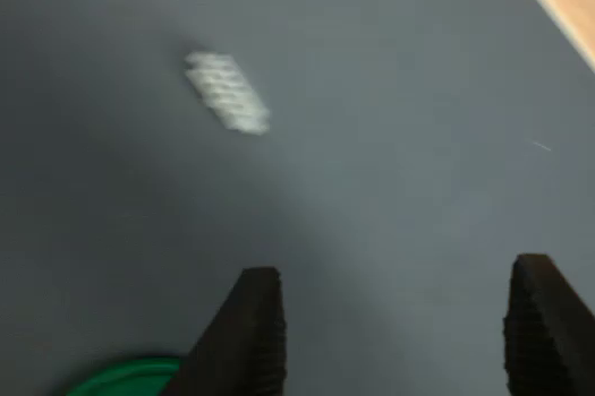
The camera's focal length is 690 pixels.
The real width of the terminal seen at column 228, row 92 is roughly 18 millimetres.
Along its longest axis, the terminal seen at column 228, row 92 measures 36 millimetres.
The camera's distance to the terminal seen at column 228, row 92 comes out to 244 millimetres.
